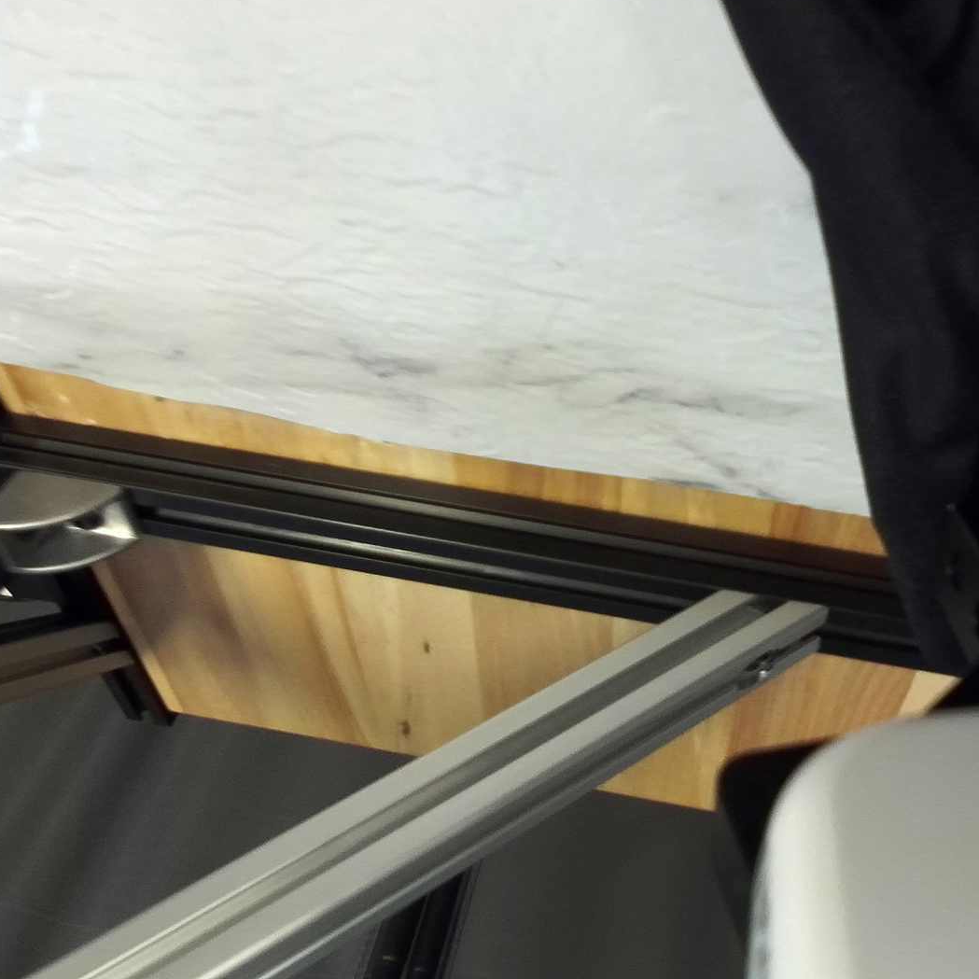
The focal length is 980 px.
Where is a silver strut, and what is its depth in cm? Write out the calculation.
Pixel: (469, 811)
Edge pixels: (412, 761), (469, 864)
Size in pixels = sqrt((469 - 412)^2 + (864 - 761)^2) = 118 px
True size: about 2.5 cm
Depth = focal length * true size / size in pixels = 980 * 2.5 / 118 = 20.8 cm
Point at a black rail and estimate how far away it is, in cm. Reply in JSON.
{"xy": [399, 526], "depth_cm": 26.0}
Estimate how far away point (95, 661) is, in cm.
35.2
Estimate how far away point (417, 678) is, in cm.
34.3
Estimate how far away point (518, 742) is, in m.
0.216
